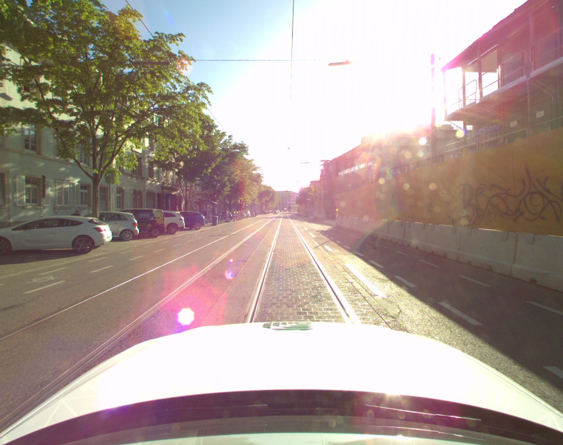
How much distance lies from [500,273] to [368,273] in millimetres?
3059

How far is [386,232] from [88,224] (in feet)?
43.9

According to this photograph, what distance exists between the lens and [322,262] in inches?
338

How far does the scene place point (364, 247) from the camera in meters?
12.0

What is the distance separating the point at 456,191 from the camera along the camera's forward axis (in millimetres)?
8807

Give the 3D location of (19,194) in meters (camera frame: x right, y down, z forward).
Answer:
(-13.81, -1.48, 15.80)

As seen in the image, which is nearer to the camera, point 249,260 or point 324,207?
point 249,260

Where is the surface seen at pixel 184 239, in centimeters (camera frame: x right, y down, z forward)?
(-546, 93, 1697)

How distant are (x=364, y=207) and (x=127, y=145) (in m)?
14.9

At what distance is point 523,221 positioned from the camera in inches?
254

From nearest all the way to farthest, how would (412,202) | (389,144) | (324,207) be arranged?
(412,202) → (324,207) → (389,144)

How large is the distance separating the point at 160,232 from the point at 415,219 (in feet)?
50.0

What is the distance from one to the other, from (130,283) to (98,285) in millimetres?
697

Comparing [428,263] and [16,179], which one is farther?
[16,179]

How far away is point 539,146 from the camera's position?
587 centimetres

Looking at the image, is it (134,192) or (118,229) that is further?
(134,192)

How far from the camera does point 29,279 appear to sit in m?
7.40

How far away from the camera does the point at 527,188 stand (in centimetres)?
626

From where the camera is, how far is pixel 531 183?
6.14 metres

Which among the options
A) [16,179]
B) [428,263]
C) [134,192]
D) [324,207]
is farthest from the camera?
[324,207]

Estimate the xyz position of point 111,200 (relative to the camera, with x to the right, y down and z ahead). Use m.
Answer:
(-13.78, -1.75, 24.19)

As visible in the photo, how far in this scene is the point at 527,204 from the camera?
6345mm

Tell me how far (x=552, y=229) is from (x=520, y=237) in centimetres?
79
